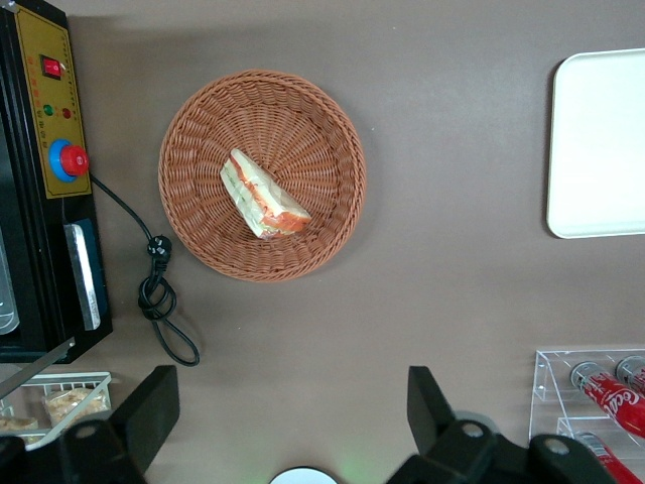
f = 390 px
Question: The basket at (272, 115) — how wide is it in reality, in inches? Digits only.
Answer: 11.3

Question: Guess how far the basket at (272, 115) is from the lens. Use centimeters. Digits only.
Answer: 56.7

